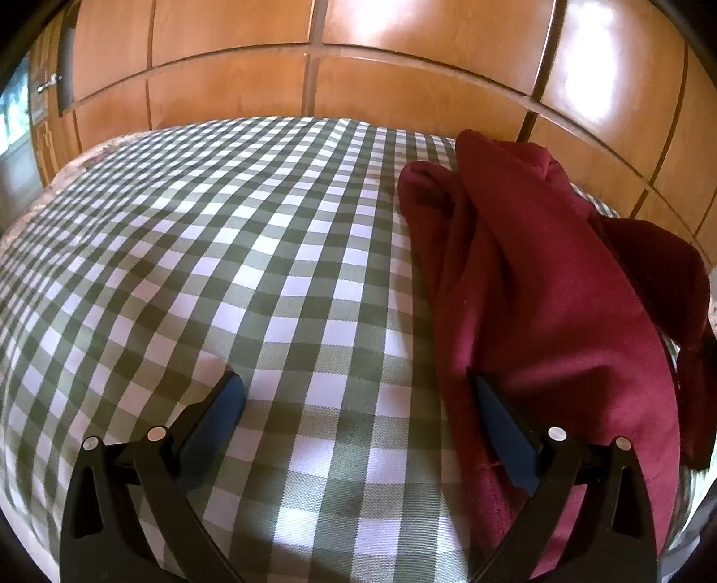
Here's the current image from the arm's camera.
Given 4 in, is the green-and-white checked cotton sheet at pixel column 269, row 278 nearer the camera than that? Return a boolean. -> False
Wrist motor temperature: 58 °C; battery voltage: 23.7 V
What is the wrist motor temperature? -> The wrist motor temperature is 58 °C.
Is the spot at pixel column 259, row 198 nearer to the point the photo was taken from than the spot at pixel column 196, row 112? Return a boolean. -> True
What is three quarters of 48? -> It's 36.
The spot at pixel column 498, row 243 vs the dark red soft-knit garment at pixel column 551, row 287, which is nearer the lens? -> The dark red soft-knit garment at pixel column 551, row 287.
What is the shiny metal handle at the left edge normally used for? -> It is used to open and close a door.
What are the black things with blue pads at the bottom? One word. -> Grippers
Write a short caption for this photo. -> A dark red garment lies on a green-and-white checked cloth in front of wooden panels.
